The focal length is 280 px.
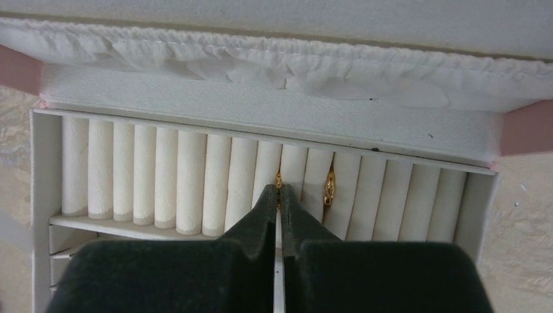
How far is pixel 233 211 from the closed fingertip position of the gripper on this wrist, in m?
0.028

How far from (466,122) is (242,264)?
0.400ft

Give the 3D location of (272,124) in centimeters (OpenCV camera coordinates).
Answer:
(-0.4, -1.7, 13.3)

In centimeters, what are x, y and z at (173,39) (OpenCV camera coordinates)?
(-3.4, -3.8, 8.7)

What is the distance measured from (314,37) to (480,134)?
0.090 meters

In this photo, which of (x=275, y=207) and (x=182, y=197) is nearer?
(x=275, y=207)

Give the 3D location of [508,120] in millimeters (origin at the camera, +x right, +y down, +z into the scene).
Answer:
(95, -17, 117)

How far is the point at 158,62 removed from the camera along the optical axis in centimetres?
10.4

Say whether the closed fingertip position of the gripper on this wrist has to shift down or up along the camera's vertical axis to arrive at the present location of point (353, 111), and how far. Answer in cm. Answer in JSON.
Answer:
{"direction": "up", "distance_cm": 3.8}

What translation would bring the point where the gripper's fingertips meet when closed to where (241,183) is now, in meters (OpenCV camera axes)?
(-0.020, -0.003, 0.001)

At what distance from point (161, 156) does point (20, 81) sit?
0.070 m

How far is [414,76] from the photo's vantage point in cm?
8.8

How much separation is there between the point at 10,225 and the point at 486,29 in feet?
0.675

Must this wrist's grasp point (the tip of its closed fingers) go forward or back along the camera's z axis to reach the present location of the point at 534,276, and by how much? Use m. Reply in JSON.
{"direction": "forward", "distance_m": 0.057}

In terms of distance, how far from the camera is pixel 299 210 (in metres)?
0.105

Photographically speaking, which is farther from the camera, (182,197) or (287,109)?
(182,197)

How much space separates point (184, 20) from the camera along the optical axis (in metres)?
0.082

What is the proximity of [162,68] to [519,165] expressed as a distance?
23.5 cm

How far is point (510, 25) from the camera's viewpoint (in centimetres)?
6.4

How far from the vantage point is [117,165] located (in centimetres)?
15.8

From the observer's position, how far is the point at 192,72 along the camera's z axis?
119 mm

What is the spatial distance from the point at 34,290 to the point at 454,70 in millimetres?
224

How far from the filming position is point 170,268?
1.26 inches

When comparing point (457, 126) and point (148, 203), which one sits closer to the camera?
point (457, 126)

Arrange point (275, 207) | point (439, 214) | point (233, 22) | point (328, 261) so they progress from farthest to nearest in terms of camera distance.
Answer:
point (439, 214) → point (275, 207) → point (233, 22) → point (328, 261)

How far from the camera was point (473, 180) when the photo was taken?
0.132 metres

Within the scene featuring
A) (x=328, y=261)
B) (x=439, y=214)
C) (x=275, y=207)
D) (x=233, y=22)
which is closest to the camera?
(x=328, y=261)
